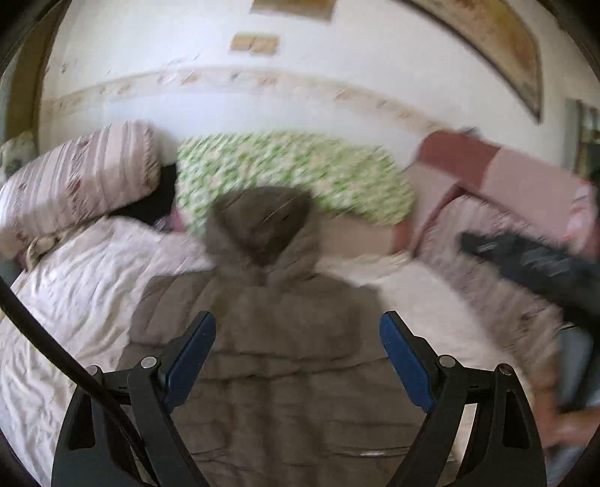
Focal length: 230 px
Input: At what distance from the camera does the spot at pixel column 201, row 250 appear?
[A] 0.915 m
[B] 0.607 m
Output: B
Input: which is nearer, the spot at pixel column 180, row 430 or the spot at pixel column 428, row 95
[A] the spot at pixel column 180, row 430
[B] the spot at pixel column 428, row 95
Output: A
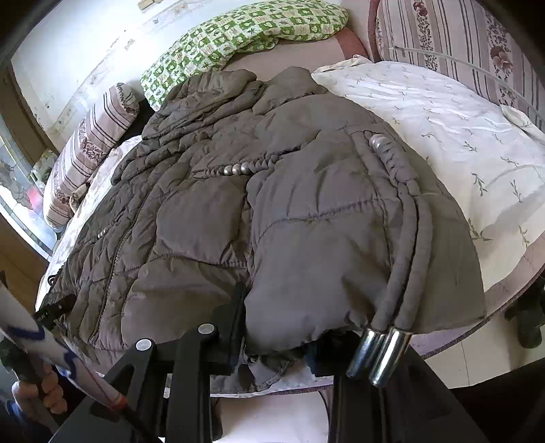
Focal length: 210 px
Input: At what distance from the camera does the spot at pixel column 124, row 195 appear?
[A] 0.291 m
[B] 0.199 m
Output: A
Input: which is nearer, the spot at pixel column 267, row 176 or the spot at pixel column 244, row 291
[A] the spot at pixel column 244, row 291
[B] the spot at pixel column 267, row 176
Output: A
